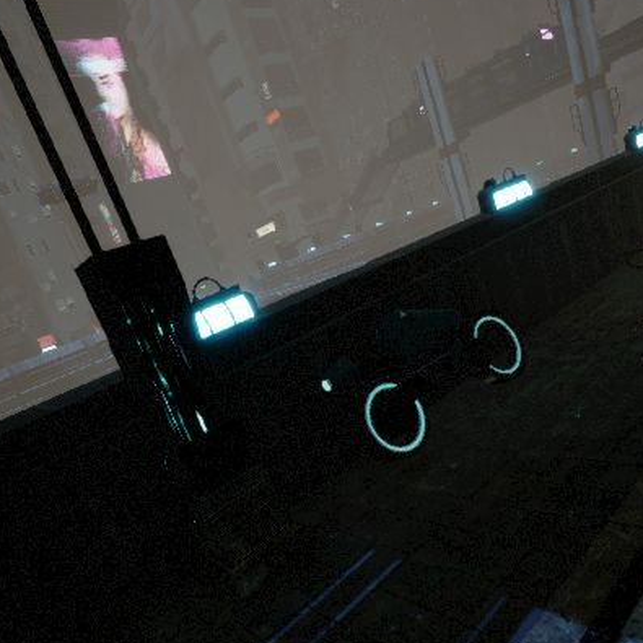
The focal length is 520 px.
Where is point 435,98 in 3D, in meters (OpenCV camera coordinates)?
(11.21, -21.39, 54.61)

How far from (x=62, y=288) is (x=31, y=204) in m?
8.58

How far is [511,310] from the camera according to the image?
329 inches

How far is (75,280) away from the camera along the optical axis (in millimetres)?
55661

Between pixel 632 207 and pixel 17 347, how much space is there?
52812 millimetres

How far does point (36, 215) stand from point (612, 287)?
56889 millimetres

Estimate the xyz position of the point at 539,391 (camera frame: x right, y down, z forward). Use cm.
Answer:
(264, 87, 624)

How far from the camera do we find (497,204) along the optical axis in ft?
28.1

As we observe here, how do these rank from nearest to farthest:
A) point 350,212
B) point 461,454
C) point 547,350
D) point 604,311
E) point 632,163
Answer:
point 461,454 < point 547,350 < point 604,311 < point 632,163 < point 350,212

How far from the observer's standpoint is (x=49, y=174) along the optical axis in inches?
2270

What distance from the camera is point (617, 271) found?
1067 centimetres

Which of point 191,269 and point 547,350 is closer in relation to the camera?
point 547,350

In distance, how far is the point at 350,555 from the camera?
4241mm

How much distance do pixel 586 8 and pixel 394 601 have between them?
50.8 metres

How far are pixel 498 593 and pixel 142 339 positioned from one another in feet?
10.7

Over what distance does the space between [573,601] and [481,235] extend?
6.15 metres

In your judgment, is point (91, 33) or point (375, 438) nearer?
point (375, 438)

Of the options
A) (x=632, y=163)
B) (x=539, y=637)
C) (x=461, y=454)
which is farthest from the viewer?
(x=632, y=163)

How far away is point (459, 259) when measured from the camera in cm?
764

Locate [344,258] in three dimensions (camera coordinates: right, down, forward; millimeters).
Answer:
(2684, -7005, 62494)

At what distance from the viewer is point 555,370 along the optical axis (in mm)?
6716

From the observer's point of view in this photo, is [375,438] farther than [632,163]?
No

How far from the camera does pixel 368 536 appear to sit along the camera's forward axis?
14.6ft
